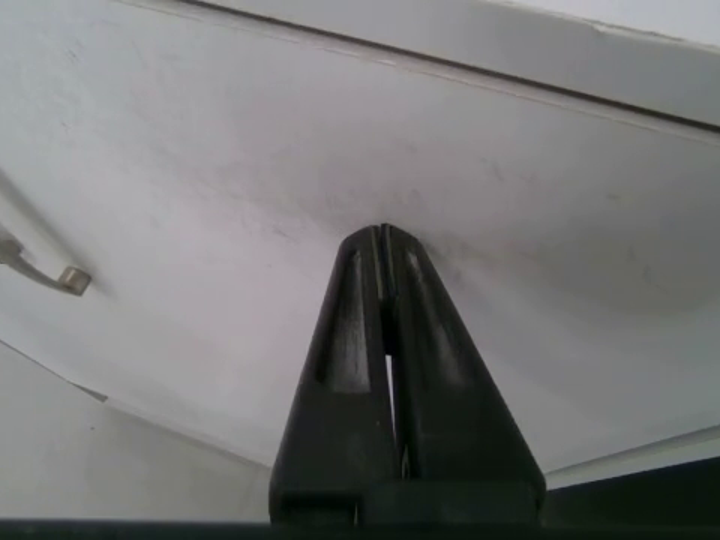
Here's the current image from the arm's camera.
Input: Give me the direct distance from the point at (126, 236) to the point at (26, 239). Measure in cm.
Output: 9.6
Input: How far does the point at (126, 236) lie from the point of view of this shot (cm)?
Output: 28.0
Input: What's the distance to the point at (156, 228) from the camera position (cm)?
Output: 26.3
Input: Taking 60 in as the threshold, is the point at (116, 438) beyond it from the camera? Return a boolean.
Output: False
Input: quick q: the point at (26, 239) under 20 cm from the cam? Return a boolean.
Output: False
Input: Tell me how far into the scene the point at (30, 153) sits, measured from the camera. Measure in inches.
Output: 8.9
